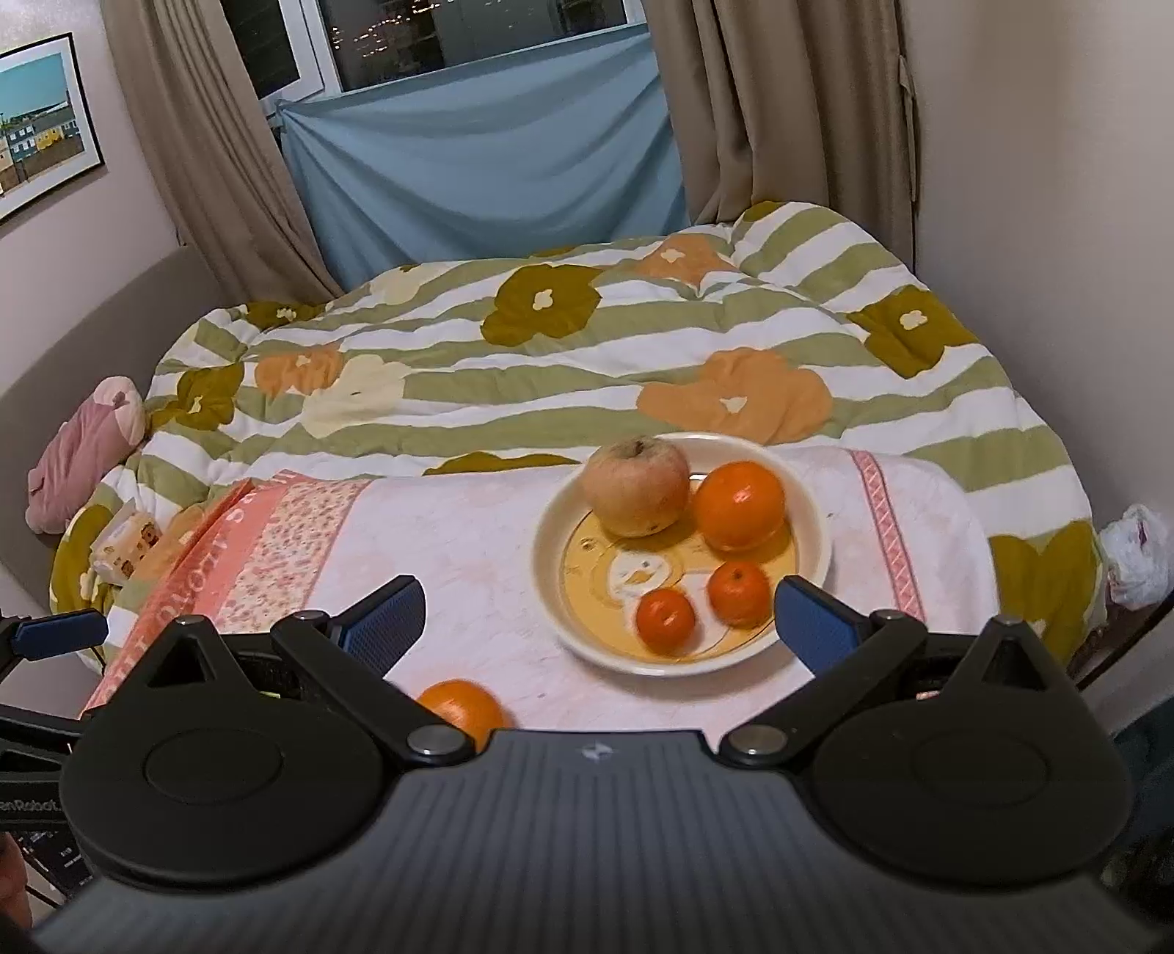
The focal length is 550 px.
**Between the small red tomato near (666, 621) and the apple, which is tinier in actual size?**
the small red tomato

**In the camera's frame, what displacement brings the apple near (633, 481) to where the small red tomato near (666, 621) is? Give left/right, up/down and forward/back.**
right 1.6 centimetres, down 7.7 centimetres, back 4.9 centimetres

